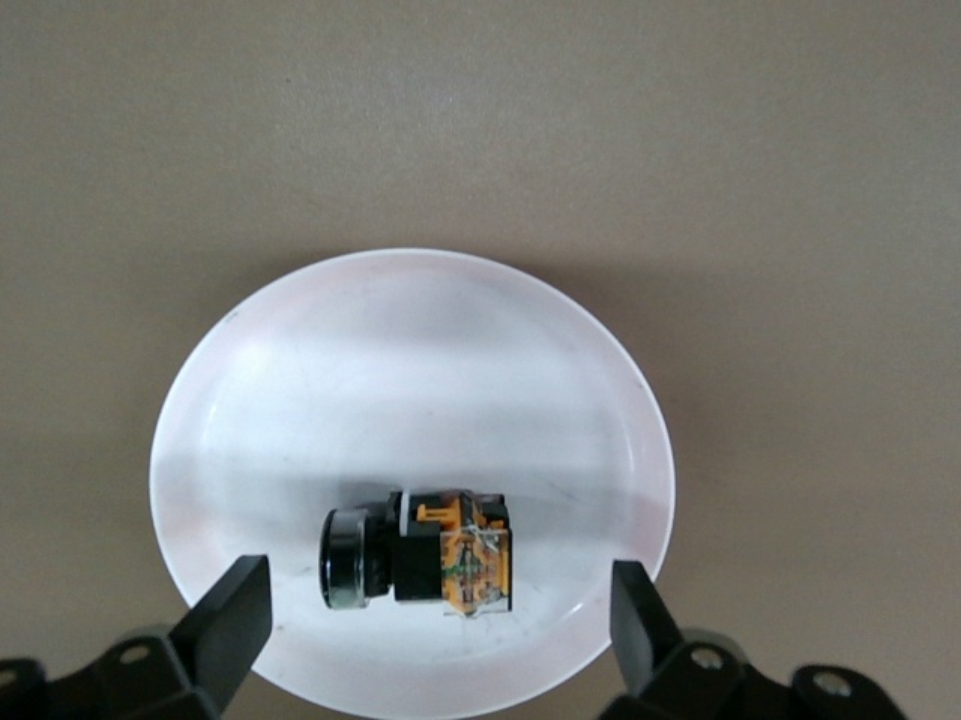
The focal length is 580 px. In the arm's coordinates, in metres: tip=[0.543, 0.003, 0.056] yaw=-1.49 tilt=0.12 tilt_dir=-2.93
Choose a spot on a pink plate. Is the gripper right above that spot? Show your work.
Pink plate: at (407, 360)
Spot straight below the gripper: (451, 485)
Error right in the image ≈ -0.015 m
Error up in the image ≈ 0.048 m
Image right, in the arm's axes = (cos(yaw), sin(yaw)) = (cos(-1.49), sin(-1.49)) = (0.081, -0.997)
Image up, in the arm's axes = (-sin(yaw), cos(yaw)) = (0.997, 0.081)
Move = error right × image right + error up × image up = -0.015 × (0.081, -0.997) + 0.048 × (0.997, 0.081) = (0.047, 0.019) m
New position = tip + move = (0.543, 0.003) + (0.047, 0.019) = (0.590, 0.022) m
Length of the move = √(0.047² + 0.019²) = 0.051 m
Lined up (within 0.02 m)? 0.051 ≥ 0.02, so no
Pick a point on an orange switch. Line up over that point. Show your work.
Orange switch: at (419, 566)
Spot straight below the gripper: (451, 485)
Error right in the image ≈ -0.012 m
Error up in the image ≈ -0.018 m
Image right, in the arm's axes = (cos(yaw), sin(yaw)) = (cos(-1.49), sin(-1.49)) = (0.081, -0.997)
Image up, in the arm's axes = (-sin(yaw), cos(yaw)) = (0.997, 0.081)
Move = error right × image right + error up × image up = -0.012 × (0.081, -0.997) + (-0.018) × (0.997, 0.081) = (-0.019, 0.011) m
New position = tip + move = (0.543, 0.003) + (-0.019, 0.011) = (0.524, 0.014) m
Length of the move = √((-0.019)² + 0.011²) = 0.022 m
Already lined up (within 0.02 m)? 0.022 ≥ 0.02, so no
